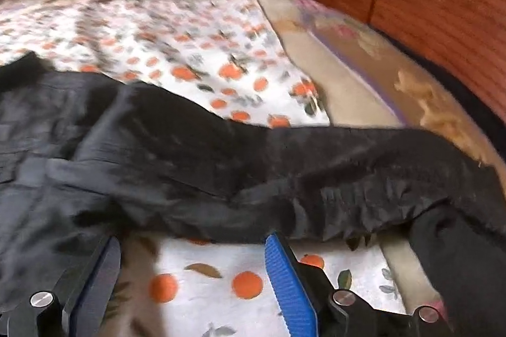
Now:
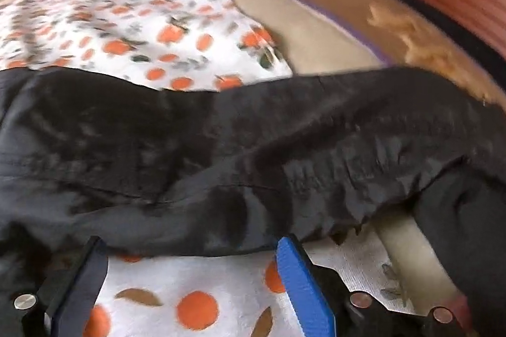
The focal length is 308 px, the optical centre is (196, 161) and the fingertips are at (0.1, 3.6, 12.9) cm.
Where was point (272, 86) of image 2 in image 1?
[314, 131]
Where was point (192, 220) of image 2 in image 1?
[259, 215]
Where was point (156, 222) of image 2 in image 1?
[234, 213]
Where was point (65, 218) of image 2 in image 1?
[164, 201]
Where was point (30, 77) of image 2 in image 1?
[117, 85]
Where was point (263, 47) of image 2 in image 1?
[309, 98]
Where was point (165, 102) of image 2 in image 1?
[231, 130]
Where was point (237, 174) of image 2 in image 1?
[290, 189]
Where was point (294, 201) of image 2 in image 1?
[326, 213]
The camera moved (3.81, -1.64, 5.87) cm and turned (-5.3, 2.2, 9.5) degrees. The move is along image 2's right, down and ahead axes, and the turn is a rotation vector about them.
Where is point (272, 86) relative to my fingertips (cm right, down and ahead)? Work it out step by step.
Same point in image 1: (314, 131)
Lens distortion: too large to triangulate
Depth ≈ 21.3 cm
Right of the camera ≈ 5.5 cm
Down from the camera ≈ -5.4 cm
From the fingertips = (right, down, depth) - fingertips = (5.5, -5.4, 21.3) - (0.1, 3.6, 12.9) = (5.4, -9.0, 8.4) cm
Is that point where the fingertips would close? no
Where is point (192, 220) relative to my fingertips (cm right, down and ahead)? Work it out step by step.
Same point in image 1: (259, 215)
Lens distortion: small
Corrected for the turn = (259, 215) rotated by (5.3, -2.2, -9.5) degrees = (252, 176)
Shift in x = 252 - 192 = 60 px
Pixels from centre = 252 - 196 = 56 px
Depth = (focal length * move right - pixels from centre * move ahead) / shift = (308 * 3.81 - 56 * 5.87) / 60 = (1173.48 - 328.72) / 60 = 844.76 / 60 = 14.1 cm
Right of the camera = (x - centre x) * depth / focal length = (192 - 196) * 14.1 / 308 = -0.2 cm
Down from the camera = (y - centre y) * depth / focal length = (220 - 161) * 14.1 / 308 = 2.7 cm
From the fingertips = (right, down, depth) - fingertips = (-0.2, 2.7, 14.1) - (0.1, 3.6, 12.9) = (-0.3, -0.9, 1.2) cm
Is that point where the fingertips would close? maybe
